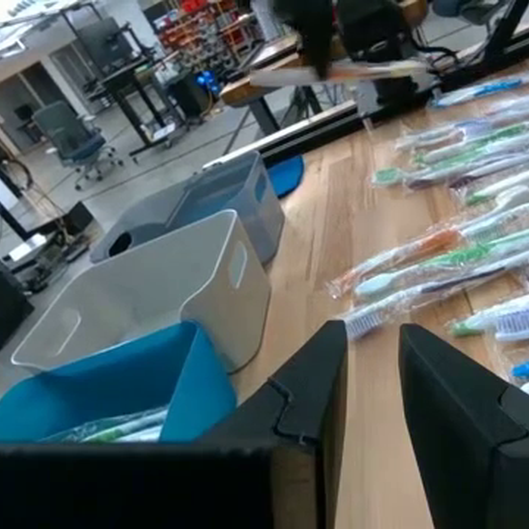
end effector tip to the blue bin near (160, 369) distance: 0.295 metres
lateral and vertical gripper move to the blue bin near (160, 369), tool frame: left by 0.144 metres and down by 0.139 metres
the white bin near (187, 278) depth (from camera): 0.488 metres
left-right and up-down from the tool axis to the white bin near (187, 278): left by 0.164 metres and down by 0.119 metres
